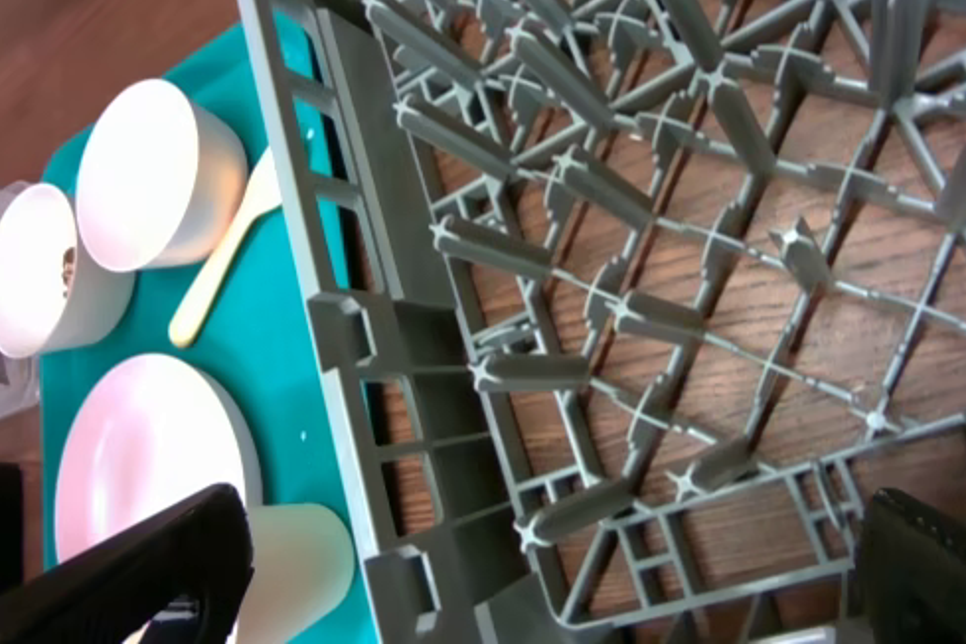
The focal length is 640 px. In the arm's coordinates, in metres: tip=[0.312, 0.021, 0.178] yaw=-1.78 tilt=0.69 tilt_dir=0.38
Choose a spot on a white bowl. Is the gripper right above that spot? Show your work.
White bowl: pixel (164, 153)
Spot straight below the gripper: (706, 444)
Offset right in the image ≈ -0.339 m
Offset up in the image ≈ 0.154 m
Image right, in the arm's axes = (cos(yaw), sin(yaw)) = (cos(-1.78), sin(-1.78)) = (-0.208, -0.978)
Image up, in the arm's axes = (-sin(yaw), cos(yaw)) = (0.978, -0.208)
Move = offset right · image right + offset up · image up = -0.339 · (-0.208, -0.978) + 0.154 · (0.978, -0.208) = (0.221, 0.300) m
New position = tip + move = (0.312, 0.021) + (0.221, 0.300) = (0.533, 0.321) m
Distance to move = √(0.221² + 0.300²) = 0.373 m
Lined up (within 0.02 m)? 0.373 ≥ 0.02, so no
